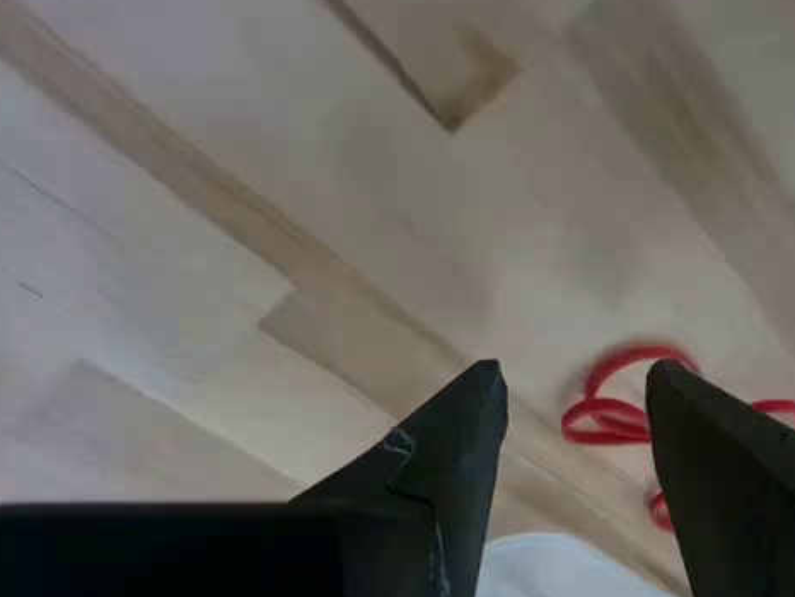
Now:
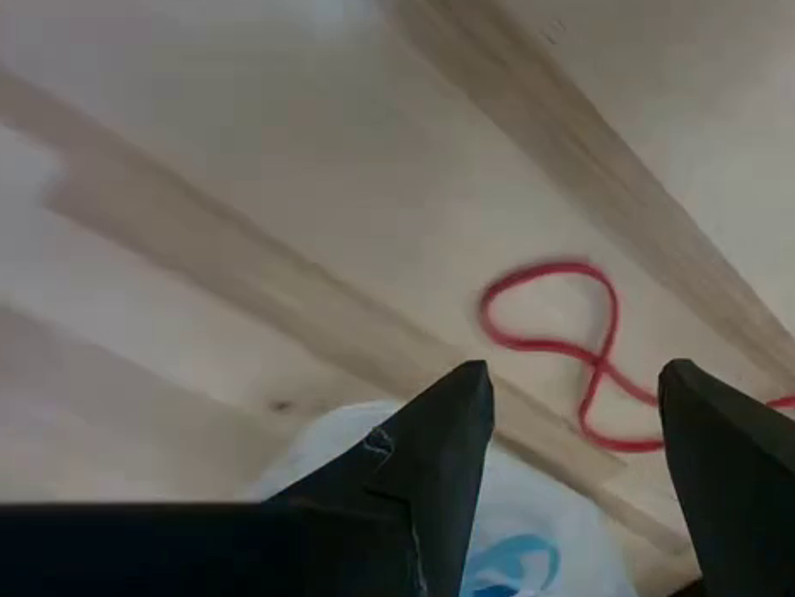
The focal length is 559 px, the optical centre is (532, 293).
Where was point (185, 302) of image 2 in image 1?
[350, 429]
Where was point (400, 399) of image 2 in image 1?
[552, 531]
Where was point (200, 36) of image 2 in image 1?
[435, 164]
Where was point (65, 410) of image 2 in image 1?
hidden
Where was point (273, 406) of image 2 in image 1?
hidden
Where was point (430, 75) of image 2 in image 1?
[664, 209]
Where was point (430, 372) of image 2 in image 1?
[591, 504]
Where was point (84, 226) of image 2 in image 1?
[264, 349]
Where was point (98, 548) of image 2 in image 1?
on the gripper
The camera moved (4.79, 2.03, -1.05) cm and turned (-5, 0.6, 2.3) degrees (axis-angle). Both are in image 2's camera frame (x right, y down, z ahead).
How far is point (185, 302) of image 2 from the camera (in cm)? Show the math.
Same point in image 1: (350, 429)
Lens distortion: small
Corrected for the turn = (350, 429) rotated by (5, -0.6, -2.3) degrees = (351, 386)
Parallax in x = 351 - 185 = 166 px
Pixels from centre = 351 - 532 = -181 px
Depth = (focal length * move right - pixels from centre * move ahead) / parallax = (559 * 4.79 - (-181) * (-1.05)) / 166 = (2677.61 - 190.05) / 166 = 2487.56 / 166 = 15.0 cm
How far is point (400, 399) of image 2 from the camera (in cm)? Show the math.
Same point in image 1: (552, 531)
Lens distortion: small
Corrected for the turn = (552, 531) rotated by (5, -0.6, -2.3) degrees = (554, 474)
Parallax in x = 554 - 400 = 154 px
Pixels from centre = 554 - 532 = 22 px
Depth = (focal length * move right - pixels from centre * move ahead) / parallax = (559 * 4.79 - 22 * (-1.05)) / 154 = (2677.61 - (-23.1)) / 154 = 2700.71 / 154 = 17.5 cm
